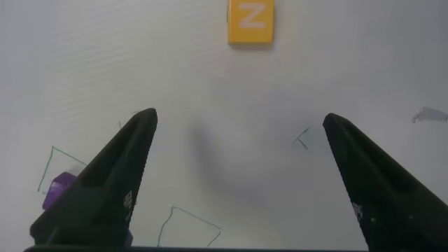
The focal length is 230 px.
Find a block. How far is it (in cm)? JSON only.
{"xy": [250, 12], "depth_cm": 14.7}
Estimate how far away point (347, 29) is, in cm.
16.6
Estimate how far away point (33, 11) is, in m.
0.156
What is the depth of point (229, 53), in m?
0.168
